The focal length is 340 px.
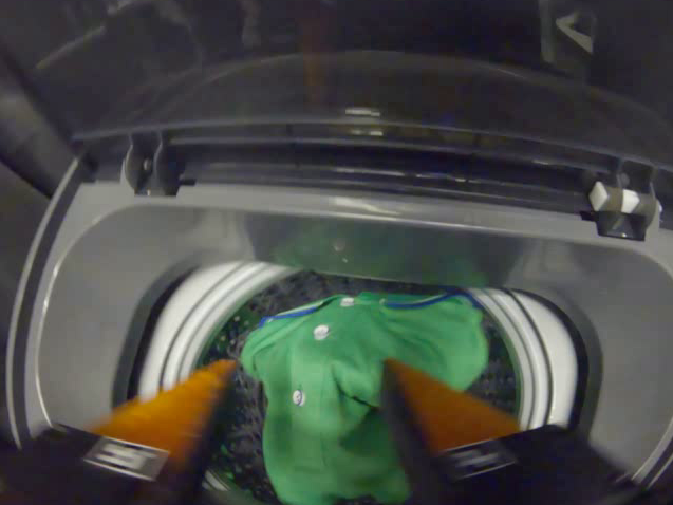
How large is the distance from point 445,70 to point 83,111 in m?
0.191

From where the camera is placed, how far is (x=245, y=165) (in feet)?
0.581

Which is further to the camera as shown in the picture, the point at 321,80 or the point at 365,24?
the point at 321,80

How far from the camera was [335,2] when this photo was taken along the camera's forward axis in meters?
0.088

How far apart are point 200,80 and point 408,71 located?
0.092 metres

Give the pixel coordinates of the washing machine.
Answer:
(366, 262)

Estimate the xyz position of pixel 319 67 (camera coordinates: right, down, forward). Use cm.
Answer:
(-0.6, -8.6, 11.9)

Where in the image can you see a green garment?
(355, 388)

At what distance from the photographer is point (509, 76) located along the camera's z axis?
0.340 ft

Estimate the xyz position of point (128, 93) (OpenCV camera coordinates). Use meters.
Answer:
(-0.105, -0.092, 0.130)

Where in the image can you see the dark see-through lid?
[366,19]

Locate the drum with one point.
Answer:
(530, 357)

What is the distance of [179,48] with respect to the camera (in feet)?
0.348

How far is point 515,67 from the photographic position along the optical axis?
99mm

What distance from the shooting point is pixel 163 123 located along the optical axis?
15.4 cm

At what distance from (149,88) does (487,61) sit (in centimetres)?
15.3

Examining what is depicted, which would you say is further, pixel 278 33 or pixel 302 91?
pixel 302 91

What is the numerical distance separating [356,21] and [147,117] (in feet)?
0.404

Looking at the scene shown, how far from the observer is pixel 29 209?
0.614m

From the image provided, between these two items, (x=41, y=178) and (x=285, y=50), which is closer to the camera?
(x=285, y=50)

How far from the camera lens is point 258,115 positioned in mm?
148
